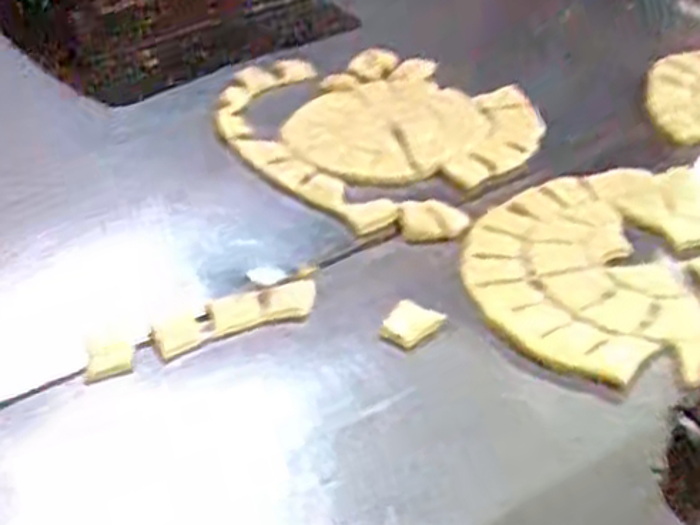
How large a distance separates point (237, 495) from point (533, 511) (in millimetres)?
211

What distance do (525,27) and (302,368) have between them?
1.118m

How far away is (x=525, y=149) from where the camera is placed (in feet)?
3.388

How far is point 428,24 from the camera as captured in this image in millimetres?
1675

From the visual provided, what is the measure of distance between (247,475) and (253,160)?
0.408 metres

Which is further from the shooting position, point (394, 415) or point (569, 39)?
point (569, 39)

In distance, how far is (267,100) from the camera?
43.41 inches

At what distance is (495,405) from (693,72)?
670 mm

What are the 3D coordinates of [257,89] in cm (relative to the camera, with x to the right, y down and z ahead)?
(-10.6, -19.8, 111.4)

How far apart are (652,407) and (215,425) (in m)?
0.324

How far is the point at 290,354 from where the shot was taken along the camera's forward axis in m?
0.787

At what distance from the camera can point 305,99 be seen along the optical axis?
1120 millimetres

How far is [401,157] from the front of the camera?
3.311 feet

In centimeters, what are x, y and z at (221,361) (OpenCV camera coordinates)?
(-10.3, 8.0, 78.4)

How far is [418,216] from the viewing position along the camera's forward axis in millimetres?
921

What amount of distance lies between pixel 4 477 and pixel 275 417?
194 mm

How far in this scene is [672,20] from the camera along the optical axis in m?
1.705

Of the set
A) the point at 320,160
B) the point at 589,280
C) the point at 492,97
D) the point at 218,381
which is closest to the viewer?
the point at 218,381

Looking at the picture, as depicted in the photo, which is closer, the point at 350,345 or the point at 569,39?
the point at 350,345

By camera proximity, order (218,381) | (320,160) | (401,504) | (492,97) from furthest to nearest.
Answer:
(492,97), (320,160), (218,381), (401,504)

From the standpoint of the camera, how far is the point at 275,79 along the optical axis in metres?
1.128

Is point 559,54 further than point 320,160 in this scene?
Yes

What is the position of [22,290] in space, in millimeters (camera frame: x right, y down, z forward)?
(-285, 24, 846)
